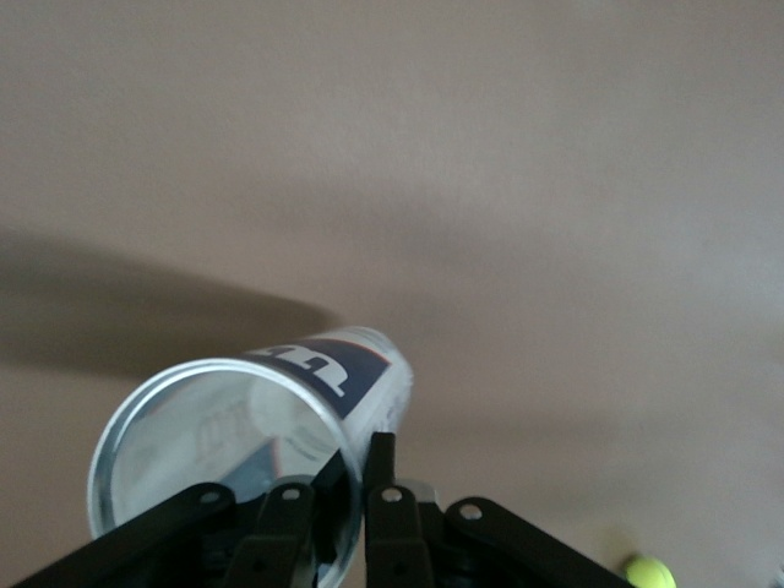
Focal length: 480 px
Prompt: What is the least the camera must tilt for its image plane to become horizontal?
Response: Roughly 32°.

